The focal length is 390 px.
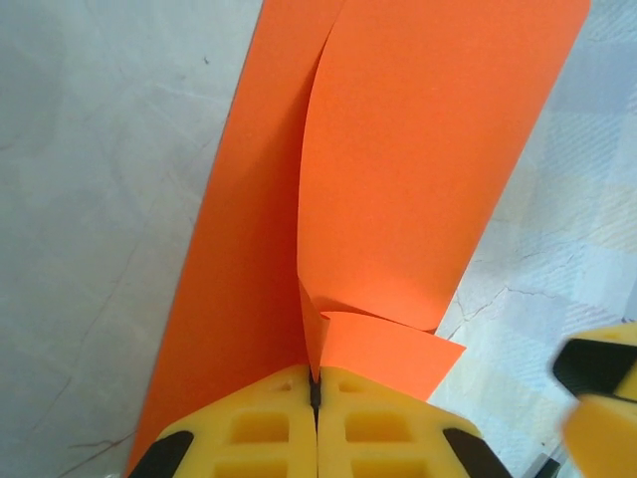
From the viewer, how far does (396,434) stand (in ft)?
0.23

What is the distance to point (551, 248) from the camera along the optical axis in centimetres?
21.5

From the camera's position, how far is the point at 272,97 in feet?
0.24

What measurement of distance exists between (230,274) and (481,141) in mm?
100

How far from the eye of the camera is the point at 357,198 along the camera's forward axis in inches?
3.97

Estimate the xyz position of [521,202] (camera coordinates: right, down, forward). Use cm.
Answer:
(9.0, -1.6, 16.7)

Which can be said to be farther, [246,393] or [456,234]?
[456,234]

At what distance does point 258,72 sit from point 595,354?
13.2 cm

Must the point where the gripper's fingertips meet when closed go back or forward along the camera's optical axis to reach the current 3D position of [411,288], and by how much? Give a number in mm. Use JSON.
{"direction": "forward", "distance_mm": 37}

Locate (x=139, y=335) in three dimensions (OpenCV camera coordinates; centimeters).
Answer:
(-3.1, 1.7, 7.0)

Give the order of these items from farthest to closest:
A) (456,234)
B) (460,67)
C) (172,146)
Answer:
(456,234) → (460,67) → (172,146)

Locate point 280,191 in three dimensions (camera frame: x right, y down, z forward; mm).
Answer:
(-7, -10, 83)

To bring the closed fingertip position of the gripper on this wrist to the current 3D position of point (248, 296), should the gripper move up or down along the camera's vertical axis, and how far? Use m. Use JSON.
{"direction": "up", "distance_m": 0.023}

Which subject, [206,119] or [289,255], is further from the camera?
[289,255]

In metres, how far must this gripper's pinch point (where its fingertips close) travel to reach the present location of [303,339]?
0.01

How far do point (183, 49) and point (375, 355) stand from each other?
0.10 m

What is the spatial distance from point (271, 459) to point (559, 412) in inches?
16.88

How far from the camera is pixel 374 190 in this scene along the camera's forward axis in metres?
0.10

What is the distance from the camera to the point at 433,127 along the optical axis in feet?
0.37

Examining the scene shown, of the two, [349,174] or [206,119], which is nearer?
[206,119]

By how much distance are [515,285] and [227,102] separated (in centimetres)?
17.5

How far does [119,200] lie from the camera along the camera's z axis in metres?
0.06

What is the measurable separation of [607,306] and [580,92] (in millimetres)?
300

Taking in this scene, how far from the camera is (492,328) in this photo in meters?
0.19

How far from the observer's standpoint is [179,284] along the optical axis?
7.2cm

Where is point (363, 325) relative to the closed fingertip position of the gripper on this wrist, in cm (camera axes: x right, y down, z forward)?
(1.5, -0.9, 2.6)

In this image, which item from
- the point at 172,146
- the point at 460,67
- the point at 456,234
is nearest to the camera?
the point at 172,146
